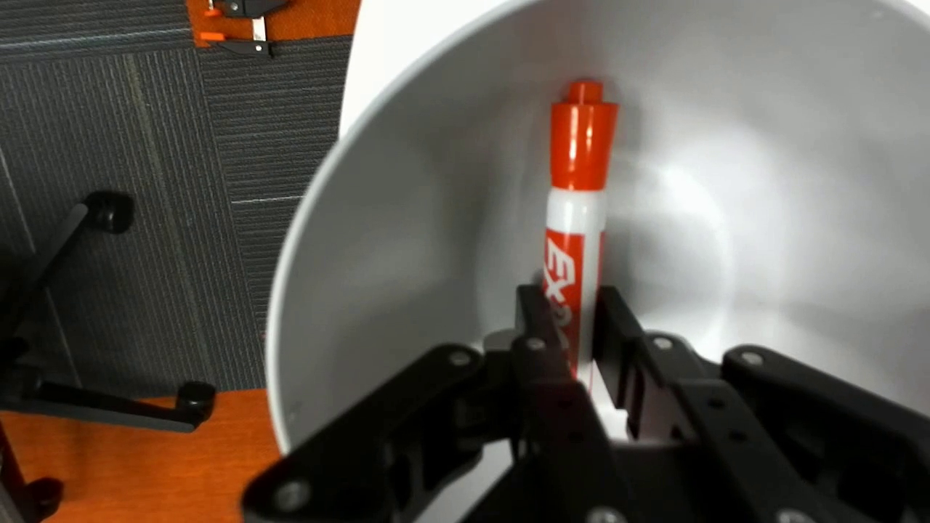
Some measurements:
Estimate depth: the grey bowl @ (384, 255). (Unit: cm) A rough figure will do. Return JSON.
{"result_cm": 13}
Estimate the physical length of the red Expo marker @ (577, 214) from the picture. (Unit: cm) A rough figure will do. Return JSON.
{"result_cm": 7}
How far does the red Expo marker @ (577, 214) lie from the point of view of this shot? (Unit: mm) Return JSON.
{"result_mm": 146}
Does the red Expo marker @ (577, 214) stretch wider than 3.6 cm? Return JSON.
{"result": false}
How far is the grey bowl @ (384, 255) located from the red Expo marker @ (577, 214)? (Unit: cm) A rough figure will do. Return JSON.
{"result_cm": 5}
